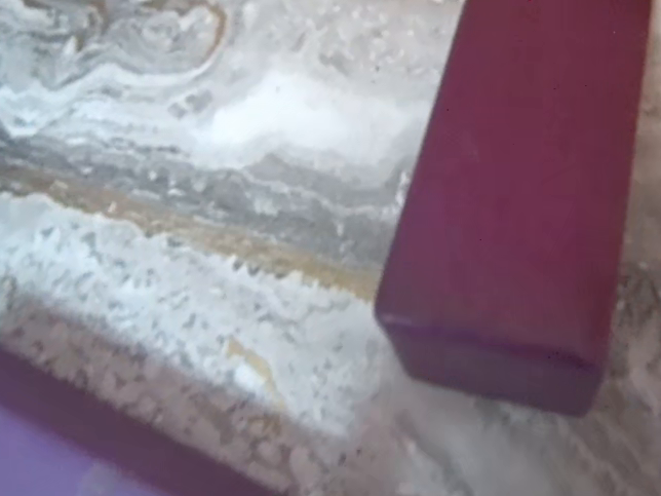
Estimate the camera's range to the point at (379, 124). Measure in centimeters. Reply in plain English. Around 11.4 centimeters.
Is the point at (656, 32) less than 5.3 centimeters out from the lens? No
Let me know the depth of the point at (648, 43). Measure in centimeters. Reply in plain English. Around 9.9 centimeters.
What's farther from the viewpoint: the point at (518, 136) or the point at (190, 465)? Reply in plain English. The point at (190, 465), I'd say.
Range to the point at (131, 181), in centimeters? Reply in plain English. 12.9 centimeters, roughly.
